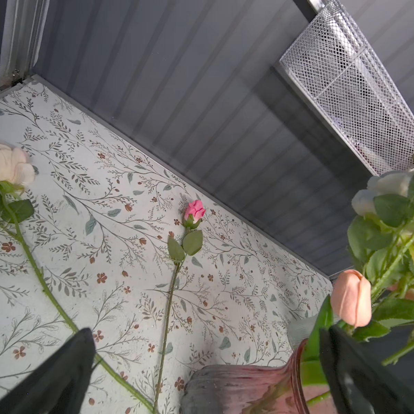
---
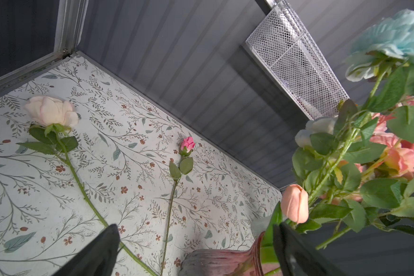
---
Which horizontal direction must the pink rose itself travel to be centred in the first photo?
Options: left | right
left
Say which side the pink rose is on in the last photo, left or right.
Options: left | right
right
